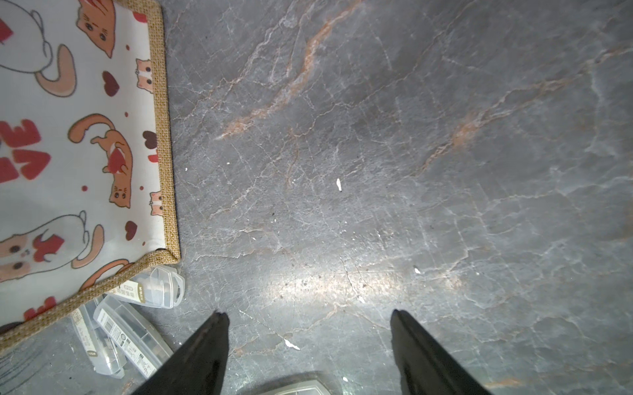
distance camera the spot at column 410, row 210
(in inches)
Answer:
~6 in
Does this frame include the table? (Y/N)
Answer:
Y
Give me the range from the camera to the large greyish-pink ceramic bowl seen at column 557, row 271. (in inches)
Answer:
not in the image
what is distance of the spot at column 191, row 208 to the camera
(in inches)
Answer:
~8 in
